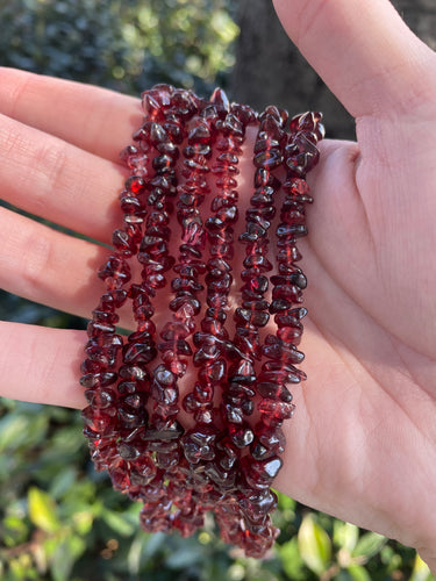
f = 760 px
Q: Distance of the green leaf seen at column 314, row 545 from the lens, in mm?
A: 400 mm, roughly.
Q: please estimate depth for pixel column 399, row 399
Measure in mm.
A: 342 mm.
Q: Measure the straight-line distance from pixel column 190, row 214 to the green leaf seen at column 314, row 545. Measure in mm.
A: About 187 mm.
